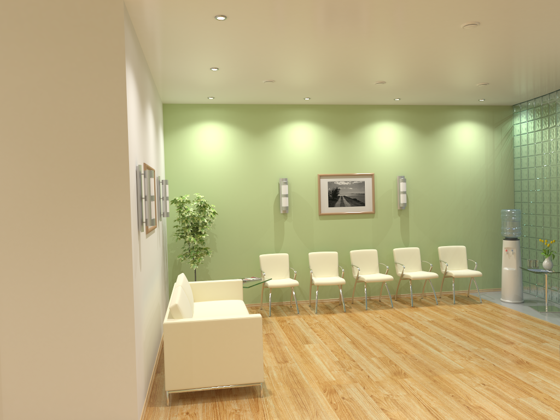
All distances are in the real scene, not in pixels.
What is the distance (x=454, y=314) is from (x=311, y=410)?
389 centimetres

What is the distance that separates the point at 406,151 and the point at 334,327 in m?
3.50

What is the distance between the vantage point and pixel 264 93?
7.21 m

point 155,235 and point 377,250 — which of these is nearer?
point 155,235

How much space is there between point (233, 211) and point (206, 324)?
150 inches

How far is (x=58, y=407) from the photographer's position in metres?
3.69

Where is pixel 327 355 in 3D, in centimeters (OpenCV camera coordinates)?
(54, 165, 549)

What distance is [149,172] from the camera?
13.7ft

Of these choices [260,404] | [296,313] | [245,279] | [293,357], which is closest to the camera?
[260,404]

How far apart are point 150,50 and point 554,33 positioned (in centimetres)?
405

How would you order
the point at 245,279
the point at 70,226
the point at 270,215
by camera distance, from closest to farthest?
the point at 70,226
the point at 245,279
the point at 270,215

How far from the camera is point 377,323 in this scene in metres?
6.81

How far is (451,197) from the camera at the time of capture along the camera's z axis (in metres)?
8.61

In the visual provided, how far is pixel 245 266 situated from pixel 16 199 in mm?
4744

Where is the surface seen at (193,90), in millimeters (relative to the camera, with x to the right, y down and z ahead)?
(-1220, -1693, 6870)

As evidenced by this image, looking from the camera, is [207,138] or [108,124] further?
[207,138]

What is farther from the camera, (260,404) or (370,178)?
(370,178)

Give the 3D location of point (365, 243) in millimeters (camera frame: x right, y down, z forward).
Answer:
(1475, 580, 8359)

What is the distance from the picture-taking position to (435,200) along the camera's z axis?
8.56 meters

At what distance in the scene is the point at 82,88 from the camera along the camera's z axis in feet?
12.0

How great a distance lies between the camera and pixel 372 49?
5150 millimetres

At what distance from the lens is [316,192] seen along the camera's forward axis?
8.20m

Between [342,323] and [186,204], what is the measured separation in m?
3.09
